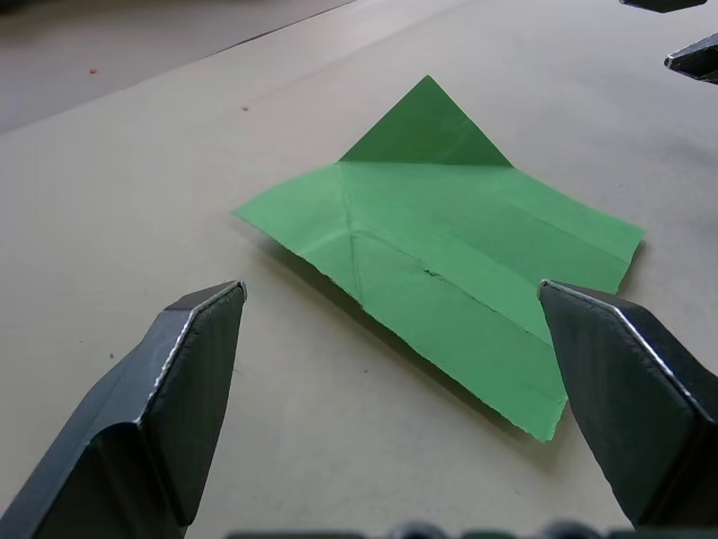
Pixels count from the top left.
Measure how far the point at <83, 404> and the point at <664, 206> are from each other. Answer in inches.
9.8 in
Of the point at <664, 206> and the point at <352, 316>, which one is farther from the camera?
The point at <664, 206>, by depth.
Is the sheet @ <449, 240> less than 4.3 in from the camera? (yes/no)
no
